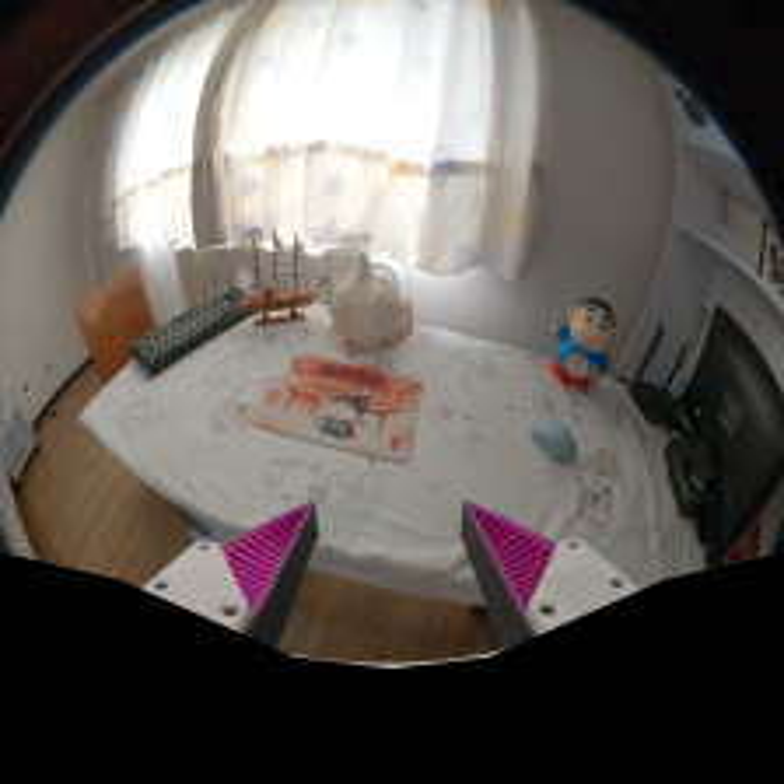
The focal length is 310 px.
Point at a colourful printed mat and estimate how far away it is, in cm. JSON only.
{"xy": [334, 414], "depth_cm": 49.8}
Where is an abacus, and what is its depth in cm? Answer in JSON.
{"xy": [187, 330], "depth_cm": 56.7}
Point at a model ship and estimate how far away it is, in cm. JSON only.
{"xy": [281, 271], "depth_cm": 60.8}
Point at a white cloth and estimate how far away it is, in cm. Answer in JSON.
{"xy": [211, 439], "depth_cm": 42.0}
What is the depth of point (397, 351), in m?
0.66
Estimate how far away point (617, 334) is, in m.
0.80
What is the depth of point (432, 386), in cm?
58.6
